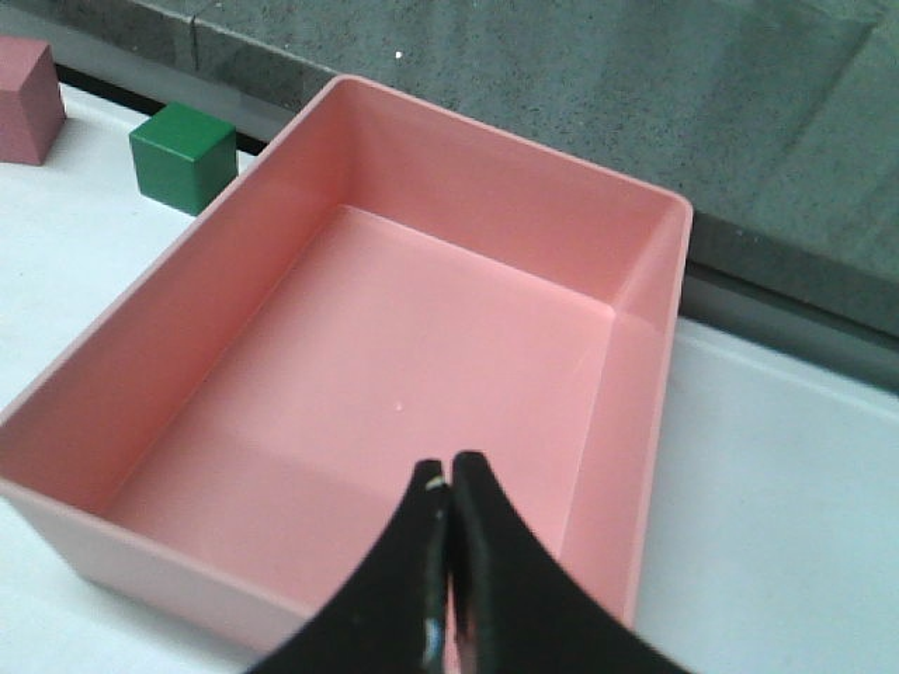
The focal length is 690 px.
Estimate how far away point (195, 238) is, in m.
0.332
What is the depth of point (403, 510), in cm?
9.3
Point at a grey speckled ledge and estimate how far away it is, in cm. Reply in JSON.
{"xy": [753, 106], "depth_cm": 55.0}
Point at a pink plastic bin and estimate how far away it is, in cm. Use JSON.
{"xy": [419, 284], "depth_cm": 47.3}
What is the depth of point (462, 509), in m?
0.093
